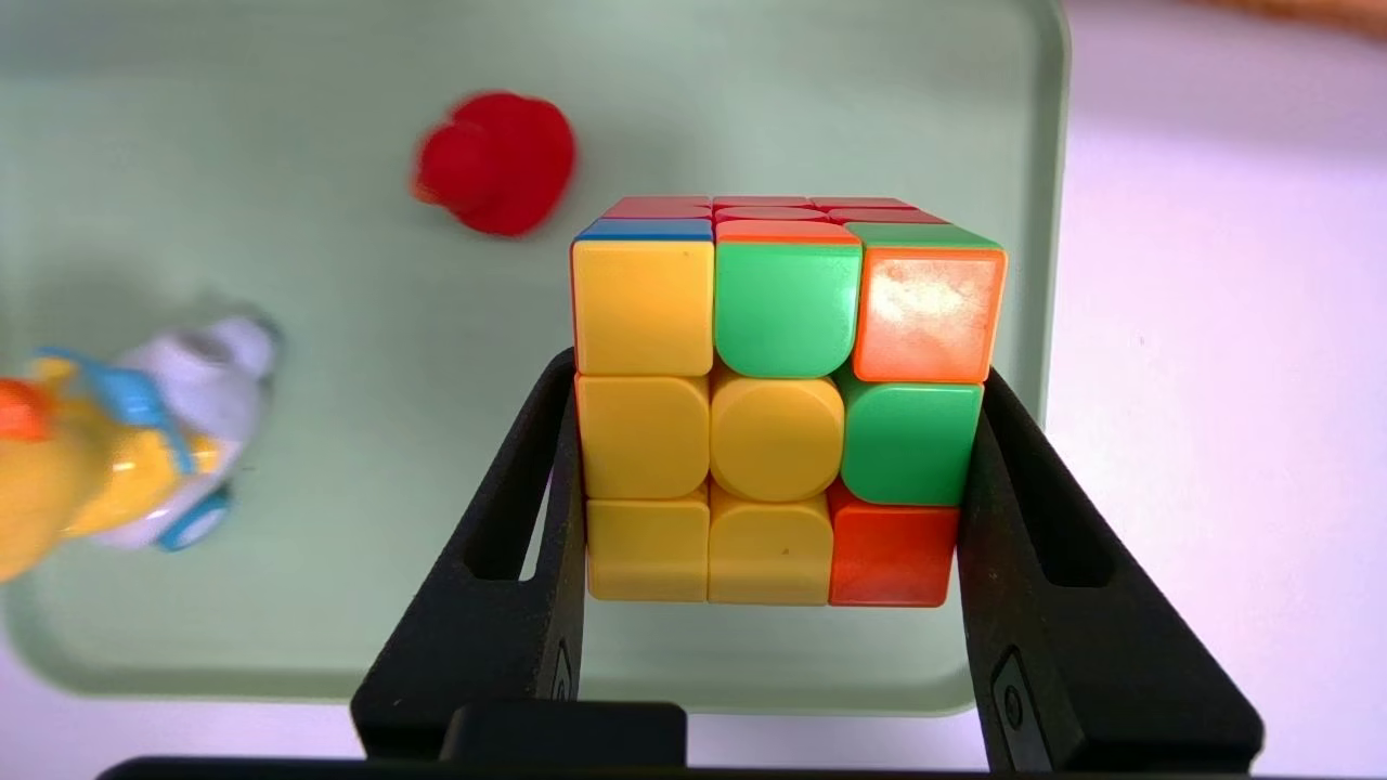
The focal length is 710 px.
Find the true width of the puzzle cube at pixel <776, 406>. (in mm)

Roughly 20 millimeters.

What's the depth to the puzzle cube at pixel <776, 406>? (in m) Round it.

Roughly 0.11 meters.

